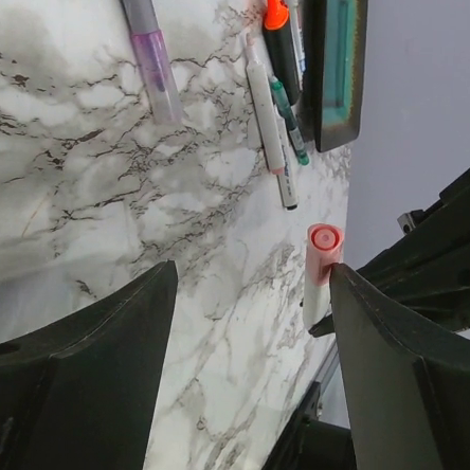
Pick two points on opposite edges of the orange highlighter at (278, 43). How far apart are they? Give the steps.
True size: about 2.1 cm
Opposite edges: (265, 45), (293, 41)
Size in pixels = sqrt((293 - 265)^2 + (45 - 41)^2) = 28 px
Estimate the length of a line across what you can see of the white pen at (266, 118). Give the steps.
True size: about 10.9 cm
Opposite edges: (248, 34), (279, 173)
Size in pixels = sqrt((279 - 248)^2 + (173 - 34)^2) = 142 px
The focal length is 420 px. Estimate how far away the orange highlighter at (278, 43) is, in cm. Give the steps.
Distance from the camera = focal length * true size / size in pixels = 420 * 2.1 / 28 = 31.5 cm
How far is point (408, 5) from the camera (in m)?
0.68
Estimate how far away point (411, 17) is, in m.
0.68
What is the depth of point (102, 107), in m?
0.16
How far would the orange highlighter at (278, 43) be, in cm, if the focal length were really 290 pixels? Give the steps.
Distance from the camera = focal length * true size / size in pixels = 290 * 2.1 / 28 = 21.8 cm
